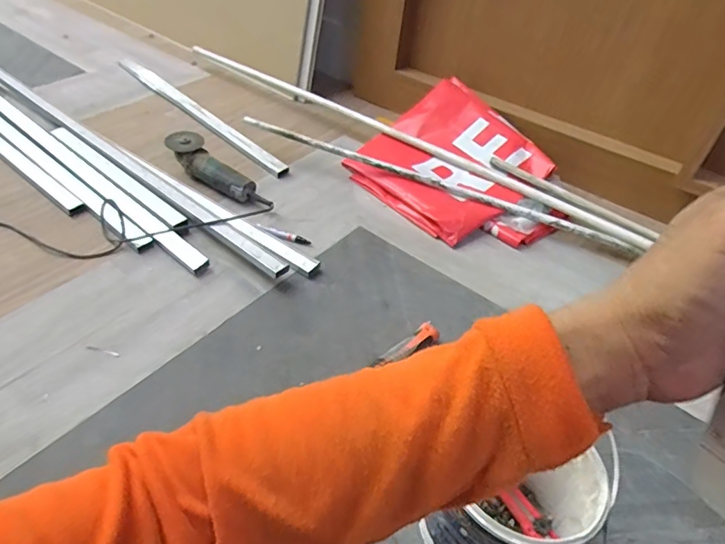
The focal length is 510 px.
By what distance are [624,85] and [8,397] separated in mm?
1467

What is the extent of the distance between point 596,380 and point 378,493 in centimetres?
11.2

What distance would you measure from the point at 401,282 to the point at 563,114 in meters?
0.702

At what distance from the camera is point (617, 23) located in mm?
1245

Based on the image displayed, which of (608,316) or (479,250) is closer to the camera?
(608,316)

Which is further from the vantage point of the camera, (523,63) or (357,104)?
(357,104)

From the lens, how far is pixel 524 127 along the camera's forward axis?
1.484 metres

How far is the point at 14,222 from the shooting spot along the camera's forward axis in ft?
3.641

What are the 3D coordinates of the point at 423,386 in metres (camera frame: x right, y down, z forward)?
(0.029, 0.055, 0.248)

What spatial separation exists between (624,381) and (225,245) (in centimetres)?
92.6

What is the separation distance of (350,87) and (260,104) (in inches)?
11.66

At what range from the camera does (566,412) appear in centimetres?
23.4

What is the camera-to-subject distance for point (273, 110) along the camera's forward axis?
1.574 metres

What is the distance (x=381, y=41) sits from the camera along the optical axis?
155.7 centimetres

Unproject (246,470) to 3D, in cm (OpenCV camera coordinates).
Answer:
(-5.7, 9.7, 24.5)

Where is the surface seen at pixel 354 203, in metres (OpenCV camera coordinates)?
(-0.021, -0.169, 1.268)

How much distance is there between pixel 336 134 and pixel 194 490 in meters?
1.382

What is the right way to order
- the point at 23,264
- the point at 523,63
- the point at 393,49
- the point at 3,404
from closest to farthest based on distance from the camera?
1. the point at 3,404
2. the point at 23,264
3. the point at 523,63
4. the point at 393,49

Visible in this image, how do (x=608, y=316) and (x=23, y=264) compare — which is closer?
(x=608, y=316)

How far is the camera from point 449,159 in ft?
4.412

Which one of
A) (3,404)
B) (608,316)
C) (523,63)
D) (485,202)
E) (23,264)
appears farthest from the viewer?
(523,63)

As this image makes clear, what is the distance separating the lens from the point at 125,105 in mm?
1494

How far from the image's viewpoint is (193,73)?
174.1 cm
